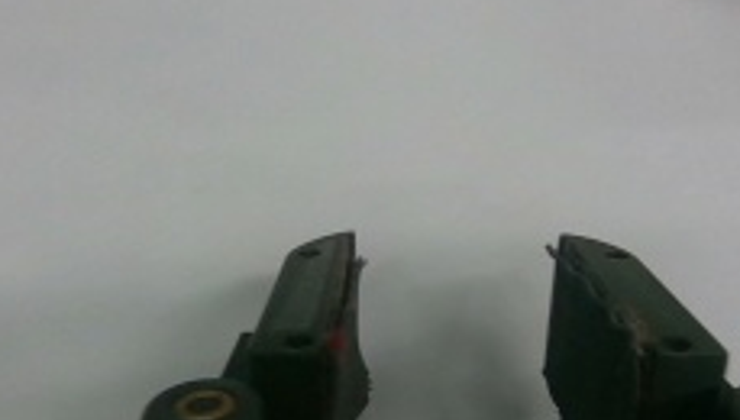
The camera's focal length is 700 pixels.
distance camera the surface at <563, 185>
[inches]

5.4

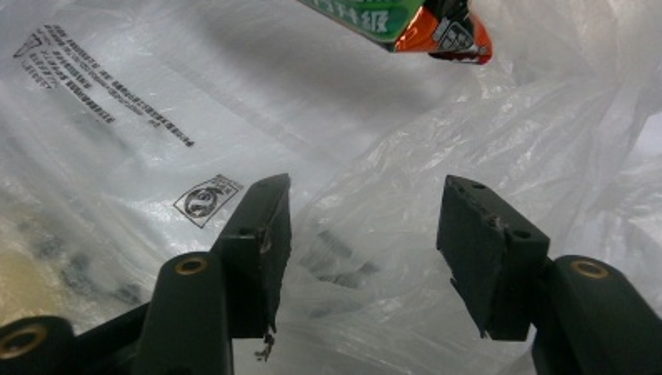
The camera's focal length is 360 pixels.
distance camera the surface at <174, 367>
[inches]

1.9

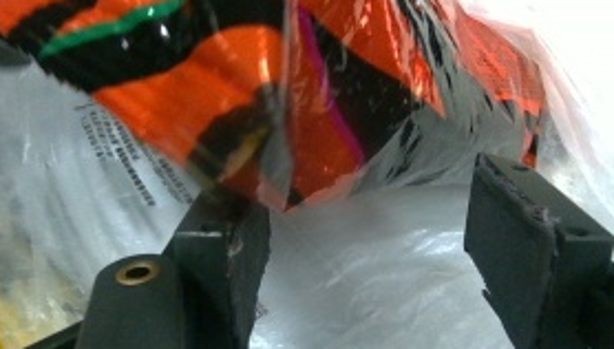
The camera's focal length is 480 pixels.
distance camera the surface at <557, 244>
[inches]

2.8

